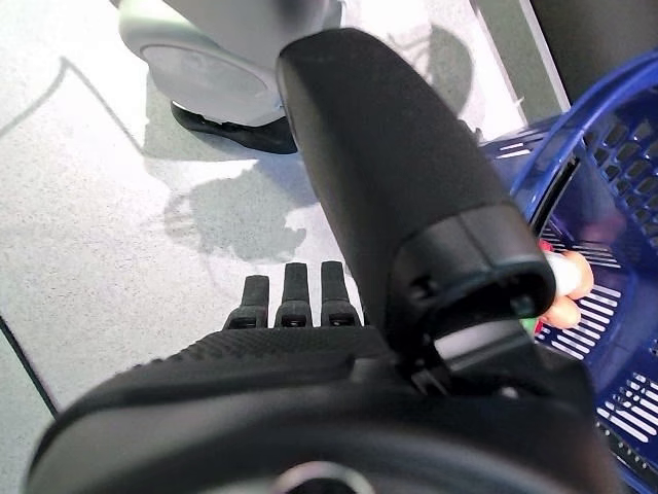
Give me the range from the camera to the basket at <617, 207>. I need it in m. 0.394 m
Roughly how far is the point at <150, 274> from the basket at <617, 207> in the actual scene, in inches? 25.4 in
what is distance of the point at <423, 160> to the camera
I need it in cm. 6.3 cm
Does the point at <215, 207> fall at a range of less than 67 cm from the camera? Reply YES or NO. YES
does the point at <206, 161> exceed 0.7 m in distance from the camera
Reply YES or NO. NO
